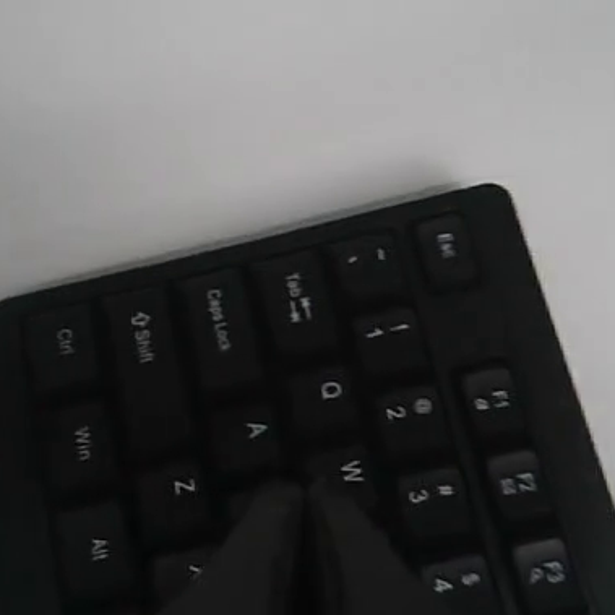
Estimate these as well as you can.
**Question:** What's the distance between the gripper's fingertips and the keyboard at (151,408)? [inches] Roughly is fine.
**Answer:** 3 inches.

